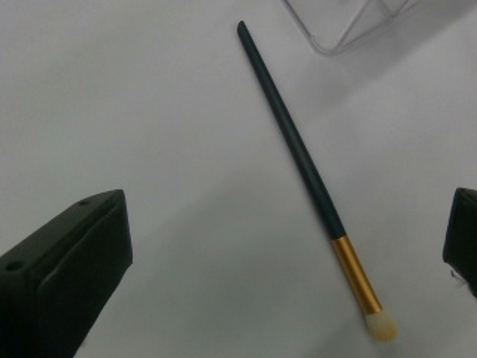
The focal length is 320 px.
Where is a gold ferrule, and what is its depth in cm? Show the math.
Pixel: (343, 249)
Edges: (338, 239), (373, 312)
Span in the image = √((373 - 338)² + (312 - 239)²) = 81 px
Real span ≈ 3.5 cm
Distance = focal length · real span / span in the image = 320 · 3.5 / 81 = 13.8 cm
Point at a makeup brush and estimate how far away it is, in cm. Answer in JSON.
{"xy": [380, 324], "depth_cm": 14.4}
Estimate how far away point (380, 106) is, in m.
0.16
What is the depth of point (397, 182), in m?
0.15
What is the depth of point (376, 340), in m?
0.14
